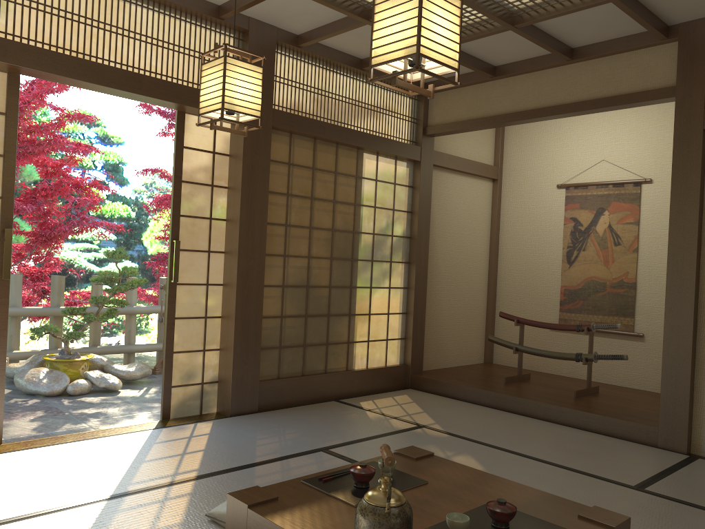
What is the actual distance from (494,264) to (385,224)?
5.75 feet

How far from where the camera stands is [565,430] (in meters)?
4.63

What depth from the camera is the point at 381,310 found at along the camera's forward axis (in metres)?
5.80

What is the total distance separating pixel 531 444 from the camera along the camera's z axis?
4.21 m

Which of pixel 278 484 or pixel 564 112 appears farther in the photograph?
pixel 564 112

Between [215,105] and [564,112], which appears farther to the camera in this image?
[564,112]

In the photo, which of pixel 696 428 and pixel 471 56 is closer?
pixel 696 428

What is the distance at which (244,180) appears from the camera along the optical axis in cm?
459

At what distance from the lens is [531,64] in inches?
202

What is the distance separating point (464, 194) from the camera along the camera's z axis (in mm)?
6606

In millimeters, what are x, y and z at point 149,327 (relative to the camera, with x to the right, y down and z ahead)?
(-3520, 1090, 10564)

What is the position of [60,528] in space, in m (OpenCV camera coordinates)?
(-1.24, 1.12, 2.58)

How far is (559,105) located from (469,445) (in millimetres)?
2809

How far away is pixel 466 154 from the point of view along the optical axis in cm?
661

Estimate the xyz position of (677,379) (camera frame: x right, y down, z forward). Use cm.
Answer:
(225, 79, 422)

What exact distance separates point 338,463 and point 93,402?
2.66m

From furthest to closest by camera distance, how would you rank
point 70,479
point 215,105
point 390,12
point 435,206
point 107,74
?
1. point 435,206
2. point 107,74
3. point 70,479
4. point 215,105
5. point 390,12

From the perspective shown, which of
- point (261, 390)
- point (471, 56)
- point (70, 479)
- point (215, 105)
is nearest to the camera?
point (215, 105)

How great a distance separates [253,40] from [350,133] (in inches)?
45.8

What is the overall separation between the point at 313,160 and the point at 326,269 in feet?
3.09

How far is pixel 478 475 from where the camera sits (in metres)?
2.50

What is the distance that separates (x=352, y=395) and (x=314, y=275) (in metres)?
1.17

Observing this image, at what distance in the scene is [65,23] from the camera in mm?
3755
